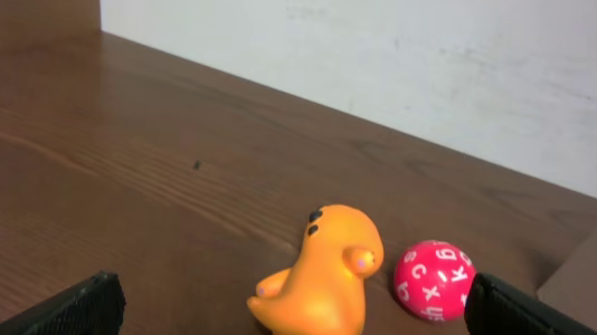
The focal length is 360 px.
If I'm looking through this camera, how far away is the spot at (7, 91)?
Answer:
44.2 centimeters.
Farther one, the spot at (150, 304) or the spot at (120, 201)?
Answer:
The spot at (120, 201).
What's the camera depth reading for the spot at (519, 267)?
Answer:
39.5 centimeters.
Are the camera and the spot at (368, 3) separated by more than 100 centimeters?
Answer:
No.
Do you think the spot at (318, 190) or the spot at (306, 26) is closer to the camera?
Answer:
The spot at (318, 190).
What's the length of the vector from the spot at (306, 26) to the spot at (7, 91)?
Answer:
41.9 centimeters.
